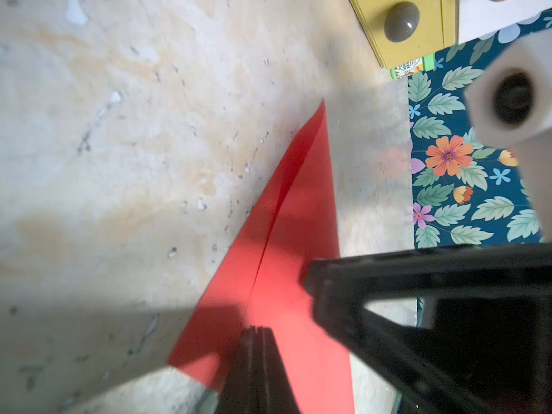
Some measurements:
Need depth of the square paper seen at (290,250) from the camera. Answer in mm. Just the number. 119
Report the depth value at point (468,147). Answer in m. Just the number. 0.549
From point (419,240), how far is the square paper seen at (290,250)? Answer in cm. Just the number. 62.3
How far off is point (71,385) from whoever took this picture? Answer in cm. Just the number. 5.1
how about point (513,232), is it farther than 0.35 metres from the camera Yes
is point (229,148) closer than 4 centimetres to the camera No
